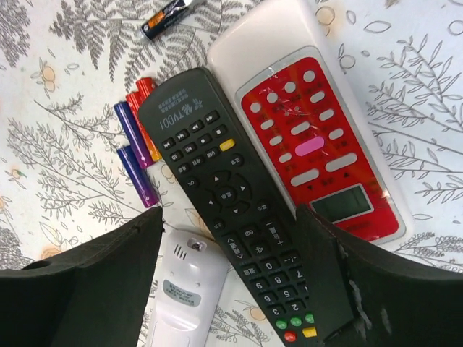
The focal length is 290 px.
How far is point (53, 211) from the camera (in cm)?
23.0
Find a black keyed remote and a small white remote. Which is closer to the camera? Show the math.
Black keyed remote: at (190, 121), depth ≈ 14.5 cm
Small white remote: at (195, 264), depth ≈ 18.2 cm
Compare the depths: 14.5 < 18.2
Closer: black keyed remote
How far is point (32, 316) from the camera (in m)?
0.056
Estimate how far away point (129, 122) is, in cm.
17.4
